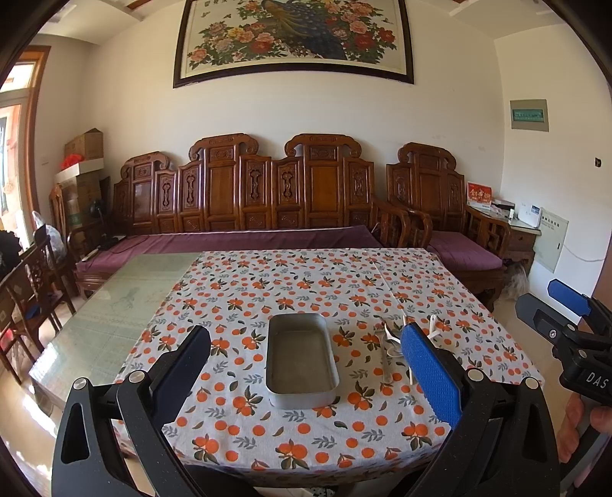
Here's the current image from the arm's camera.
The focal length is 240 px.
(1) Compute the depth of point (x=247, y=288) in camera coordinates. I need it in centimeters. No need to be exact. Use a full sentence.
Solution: The distance from the camera to point (x=247, y=288) is 71 cm.
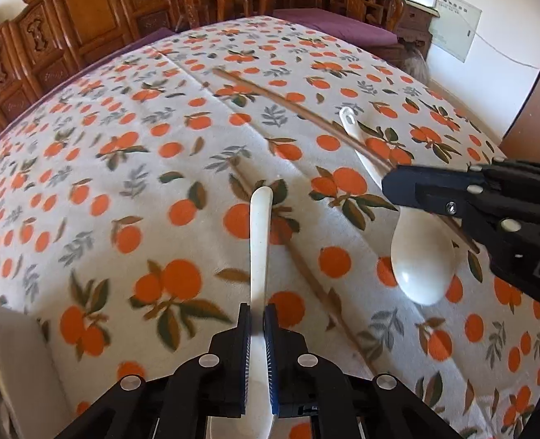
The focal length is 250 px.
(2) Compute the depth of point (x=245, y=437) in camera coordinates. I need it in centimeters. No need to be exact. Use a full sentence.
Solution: The distance from the camera to point (x=245, y=437) is 9 cm.
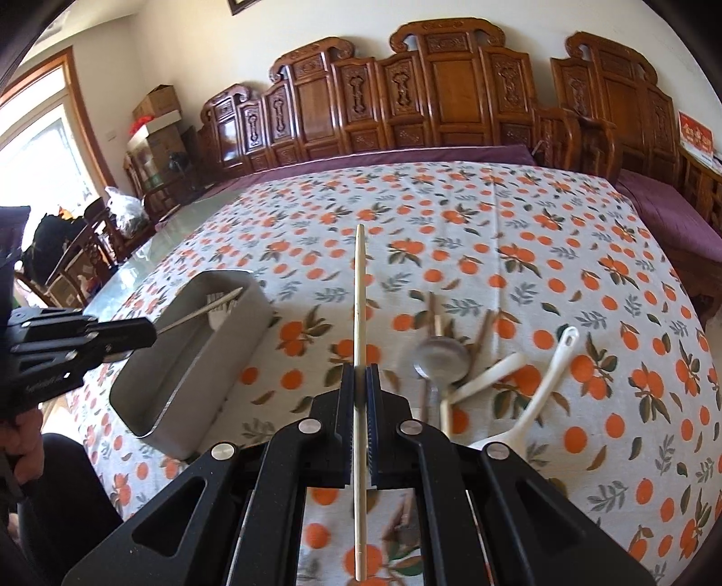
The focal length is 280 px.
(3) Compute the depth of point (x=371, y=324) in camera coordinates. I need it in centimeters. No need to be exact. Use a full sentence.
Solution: The distance from the camera to point (x=371, y=324) is 26 cm.
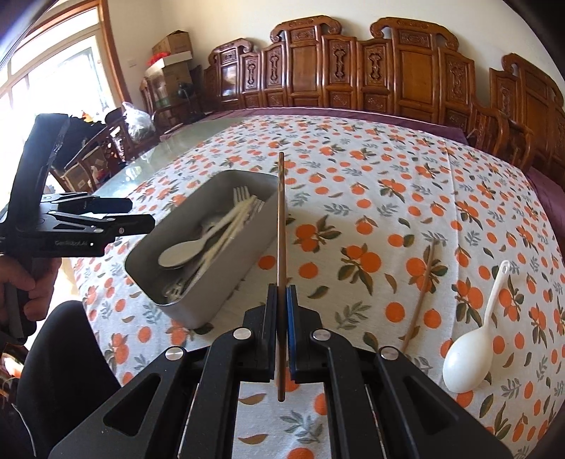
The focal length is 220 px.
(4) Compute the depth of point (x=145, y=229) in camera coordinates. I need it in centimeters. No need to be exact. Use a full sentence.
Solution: The distance from the camera to point (x=145, y=229) is 17 cm.
